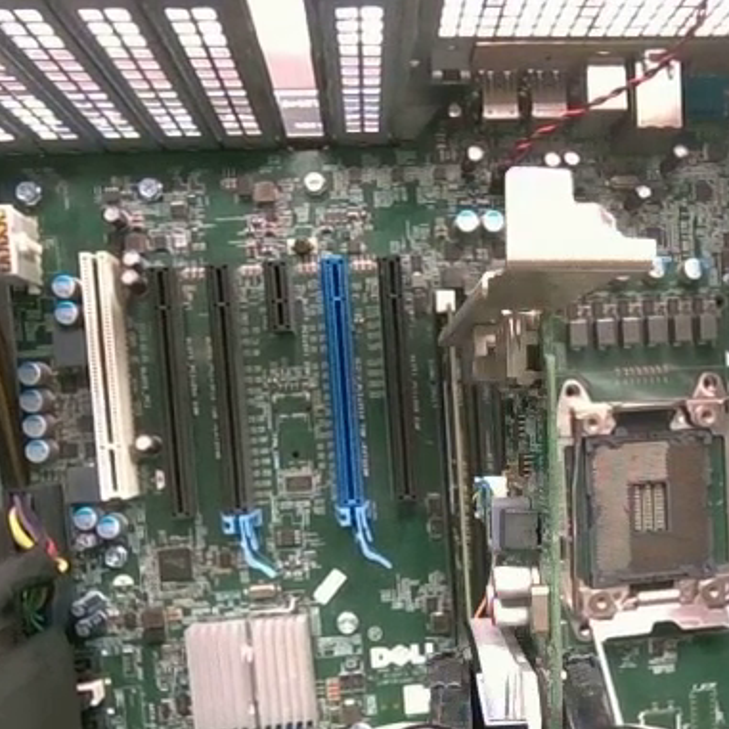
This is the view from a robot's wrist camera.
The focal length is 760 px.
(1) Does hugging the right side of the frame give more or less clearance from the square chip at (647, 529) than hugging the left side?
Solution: Less.
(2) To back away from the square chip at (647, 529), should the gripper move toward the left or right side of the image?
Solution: Left.
